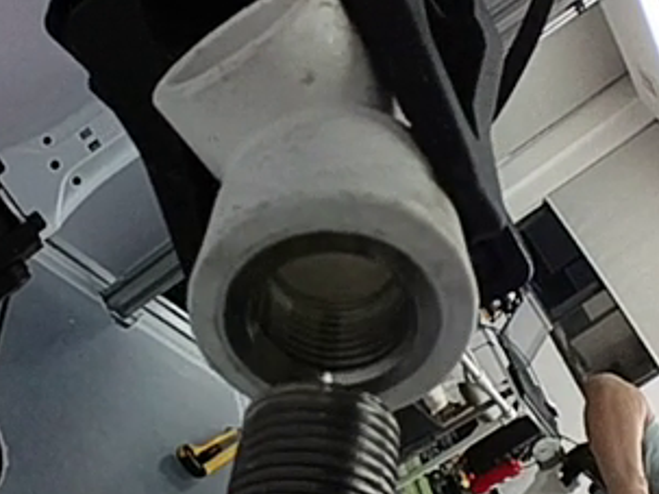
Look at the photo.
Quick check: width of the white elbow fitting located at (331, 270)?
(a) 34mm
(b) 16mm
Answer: a
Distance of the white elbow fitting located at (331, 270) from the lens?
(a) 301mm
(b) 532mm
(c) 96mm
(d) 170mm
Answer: c
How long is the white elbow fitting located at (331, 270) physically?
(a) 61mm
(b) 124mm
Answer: a
